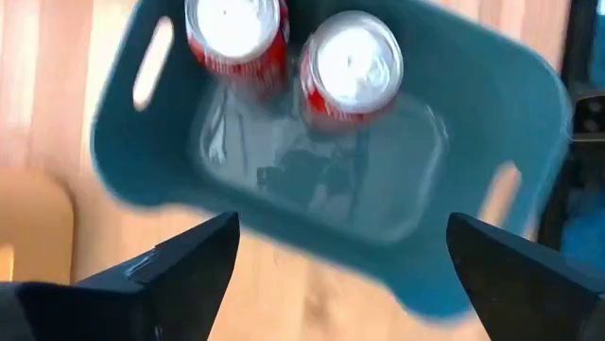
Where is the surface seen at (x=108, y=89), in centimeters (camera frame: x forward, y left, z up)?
(17.6, 11.4, 4.9)

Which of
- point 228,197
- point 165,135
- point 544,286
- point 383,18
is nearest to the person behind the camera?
point 544,286

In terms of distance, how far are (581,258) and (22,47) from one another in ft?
1.96

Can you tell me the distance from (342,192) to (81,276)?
10.59 inches

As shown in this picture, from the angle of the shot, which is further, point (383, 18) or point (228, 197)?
point (228, 197)

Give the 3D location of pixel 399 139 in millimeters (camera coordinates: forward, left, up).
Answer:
(302, -93, 34)

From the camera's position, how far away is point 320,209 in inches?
11.96

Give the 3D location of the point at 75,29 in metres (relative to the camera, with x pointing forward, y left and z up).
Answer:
(0.287, 0.218, 0.136)

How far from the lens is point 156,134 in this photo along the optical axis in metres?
0.24

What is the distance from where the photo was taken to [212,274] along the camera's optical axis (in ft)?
0.29

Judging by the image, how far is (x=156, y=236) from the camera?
299mm

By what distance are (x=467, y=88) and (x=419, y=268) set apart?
0.15 m

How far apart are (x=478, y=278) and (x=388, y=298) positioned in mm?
251

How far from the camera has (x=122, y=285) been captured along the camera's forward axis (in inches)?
2.35

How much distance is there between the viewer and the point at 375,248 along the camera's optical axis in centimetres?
29.8

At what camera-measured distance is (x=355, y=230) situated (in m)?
0.31

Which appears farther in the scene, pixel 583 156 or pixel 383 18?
pixel 583 156

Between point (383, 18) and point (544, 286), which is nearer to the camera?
point (544, 286)

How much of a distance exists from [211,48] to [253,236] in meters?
0.18

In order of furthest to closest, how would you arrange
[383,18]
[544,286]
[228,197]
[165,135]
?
1. [228,197]
2. [165,135]
3. [383,18]
4. [544,286]

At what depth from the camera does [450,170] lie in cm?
28.7

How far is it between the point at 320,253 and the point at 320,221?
6.9 centimetres

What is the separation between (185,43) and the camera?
0.758ft
